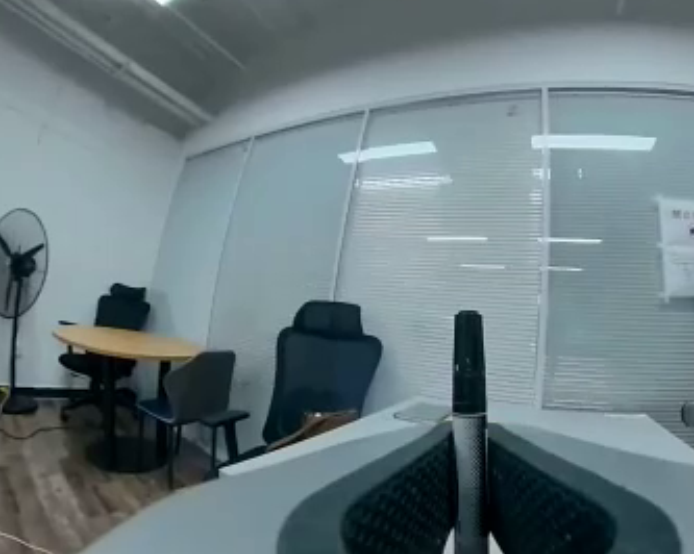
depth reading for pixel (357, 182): 1.88 metres
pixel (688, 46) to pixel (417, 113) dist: 1.78 metres
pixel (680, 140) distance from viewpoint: 0.87 metres
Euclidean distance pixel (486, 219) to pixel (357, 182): 0.83 metres
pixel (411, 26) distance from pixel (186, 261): 2.59 metres
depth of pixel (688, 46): 0.84 metres
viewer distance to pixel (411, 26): 2.00 metres
